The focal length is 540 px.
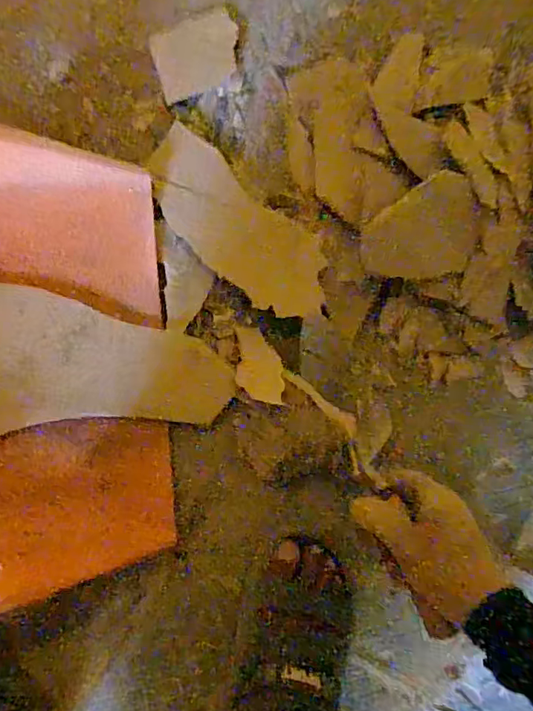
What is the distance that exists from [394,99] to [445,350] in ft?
0.849

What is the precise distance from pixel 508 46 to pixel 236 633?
652 mm

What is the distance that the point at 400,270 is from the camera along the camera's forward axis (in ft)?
1.824

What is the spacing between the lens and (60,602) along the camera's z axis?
487 millimetres

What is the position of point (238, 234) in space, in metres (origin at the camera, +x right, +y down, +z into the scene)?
(-0.027, -0.115, 0.523)

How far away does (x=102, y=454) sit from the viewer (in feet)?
1.658

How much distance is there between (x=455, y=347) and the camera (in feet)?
1.902

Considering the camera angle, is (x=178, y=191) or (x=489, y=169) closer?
(x=178, y=191)

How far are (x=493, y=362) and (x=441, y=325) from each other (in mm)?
72

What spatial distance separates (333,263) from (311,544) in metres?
0.277

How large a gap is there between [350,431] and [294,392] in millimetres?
64

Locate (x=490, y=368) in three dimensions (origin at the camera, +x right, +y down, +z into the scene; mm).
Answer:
(239, 15, 589)

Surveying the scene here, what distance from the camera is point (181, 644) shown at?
510 mm

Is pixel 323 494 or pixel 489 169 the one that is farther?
pixel 489 169

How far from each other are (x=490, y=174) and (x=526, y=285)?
11.8 cm

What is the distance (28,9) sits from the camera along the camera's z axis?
0.494 m

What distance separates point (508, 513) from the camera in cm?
60.0

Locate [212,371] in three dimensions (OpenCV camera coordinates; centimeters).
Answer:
(-5.2, 1.6, 52.0)

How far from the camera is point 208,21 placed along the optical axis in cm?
53.3

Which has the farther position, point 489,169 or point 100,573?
point 489,169

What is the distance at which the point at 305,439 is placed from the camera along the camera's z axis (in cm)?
51.3
